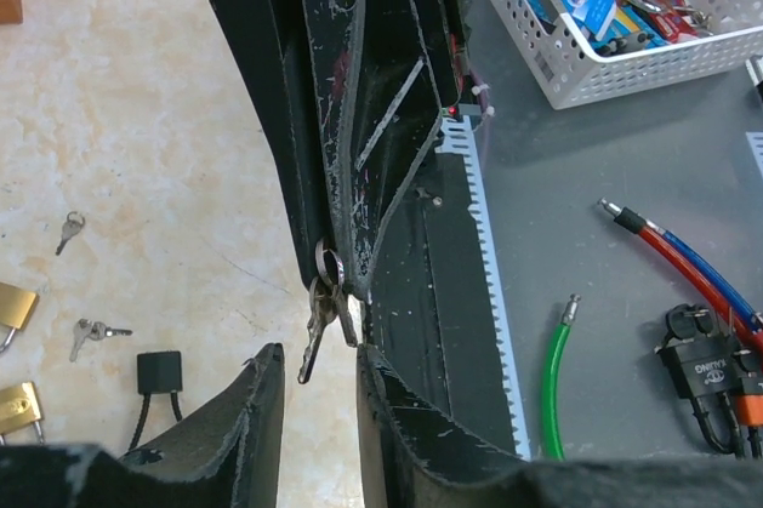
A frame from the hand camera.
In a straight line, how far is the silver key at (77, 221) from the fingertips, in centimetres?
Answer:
37.9
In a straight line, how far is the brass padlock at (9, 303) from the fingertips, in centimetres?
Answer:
35.9
